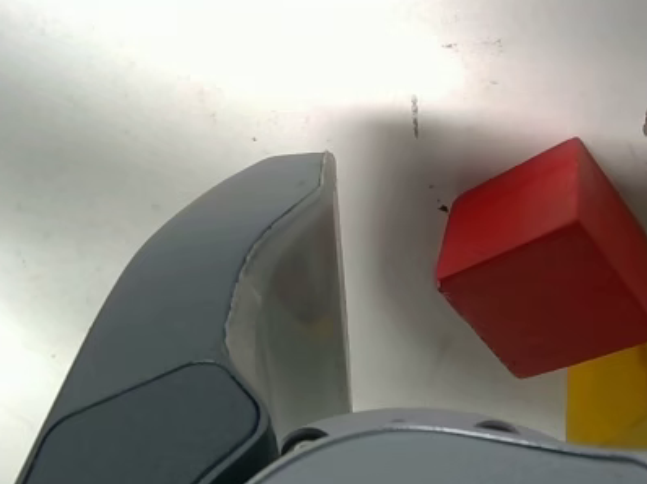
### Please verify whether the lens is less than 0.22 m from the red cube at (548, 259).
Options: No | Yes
Yes

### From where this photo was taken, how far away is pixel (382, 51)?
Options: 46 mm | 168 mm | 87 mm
168 mm

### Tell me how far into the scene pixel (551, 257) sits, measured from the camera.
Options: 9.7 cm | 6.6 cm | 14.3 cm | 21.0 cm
14.3 cm

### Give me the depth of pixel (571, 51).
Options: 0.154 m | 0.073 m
0.154 m

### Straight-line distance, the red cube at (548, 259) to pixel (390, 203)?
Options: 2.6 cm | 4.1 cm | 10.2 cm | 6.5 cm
6.5 cm

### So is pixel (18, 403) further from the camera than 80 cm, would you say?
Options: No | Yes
No

